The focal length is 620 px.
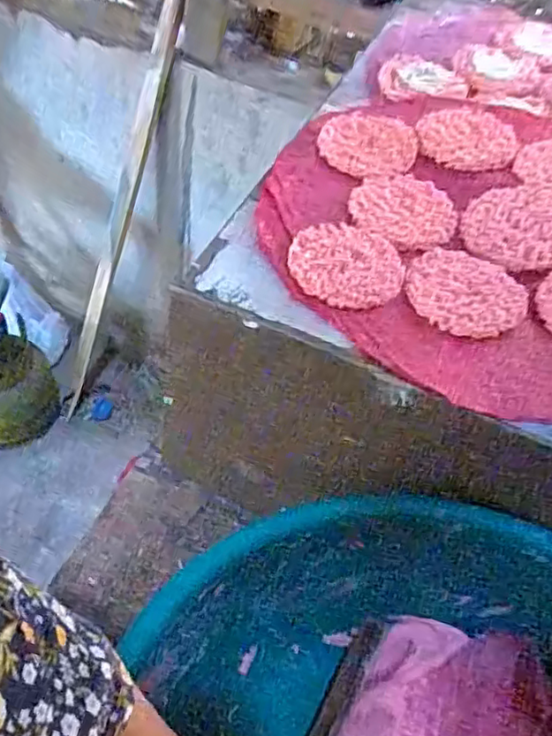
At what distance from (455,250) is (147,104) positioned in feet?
2.894

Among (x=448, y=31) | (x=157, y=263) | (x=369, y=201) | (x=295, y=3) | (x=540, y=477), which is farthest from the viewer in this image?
(x=157, y=263)

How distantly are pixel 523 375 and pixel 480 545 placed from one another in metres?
0.124

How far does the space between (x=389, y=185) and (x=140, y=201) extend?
0.895 meters

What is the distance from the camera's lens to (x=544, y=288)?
490mm

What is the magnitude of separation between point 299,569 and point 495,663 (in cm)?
15.5

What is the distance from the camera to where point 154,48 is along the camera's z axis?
115.0 cm

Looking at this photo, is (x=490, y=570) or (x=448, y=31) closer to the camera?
(x=490, y=570)

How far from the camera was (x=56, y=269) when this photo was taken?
5.141ft

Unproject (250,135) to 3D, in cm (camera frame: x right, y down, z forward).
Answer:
(-6.0, -39.1, 117.6)

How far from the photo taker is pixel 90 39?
120.1 cm

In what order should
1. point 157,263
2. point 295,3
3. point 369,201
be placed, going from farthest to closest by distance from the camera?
point 157,263 > point 295,3 > point 369,201

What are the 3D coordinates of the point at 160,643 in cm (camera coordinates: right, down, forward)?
(-7.7, 18.4, 38.4)

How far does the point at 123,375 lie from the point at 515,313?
4.216 feet

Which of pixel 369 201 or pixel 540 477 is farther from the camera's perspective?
pixel 369 201

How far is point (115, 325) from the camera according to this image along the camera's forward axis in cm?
158.2

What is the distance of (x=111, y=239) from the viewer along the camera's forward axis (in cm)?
142.0

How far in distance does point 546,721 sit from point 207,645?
0.233m

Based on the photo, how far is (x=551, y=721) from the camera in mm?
419

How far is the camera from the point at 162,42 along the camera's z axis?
3.753 ft

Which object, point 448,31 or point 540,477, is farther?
point 448,31

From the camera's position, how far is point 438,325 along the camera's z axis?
1.502 feet

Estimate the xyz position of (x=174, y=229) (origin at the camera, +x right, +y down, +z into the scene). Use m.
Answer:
(-0.223, -0.275, 1.336)
